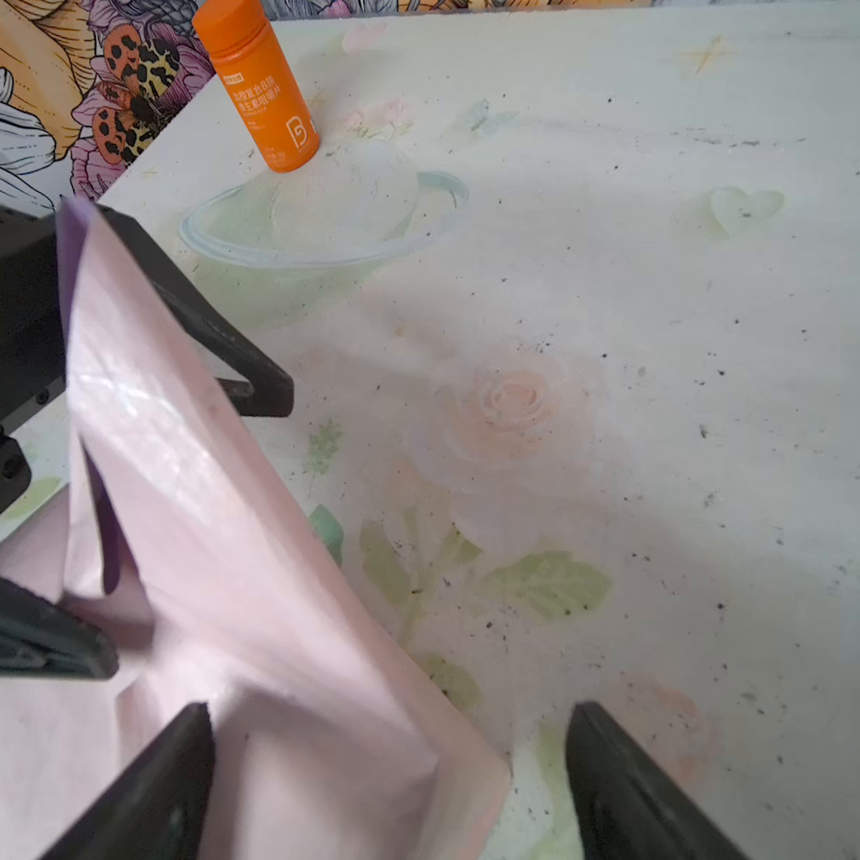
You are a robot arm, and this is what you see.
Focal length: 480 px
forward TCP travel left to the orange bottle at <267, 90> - 0.394 metres
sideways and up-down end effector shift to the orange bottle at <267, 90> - 0.092 metres left, then 0.157 metres up
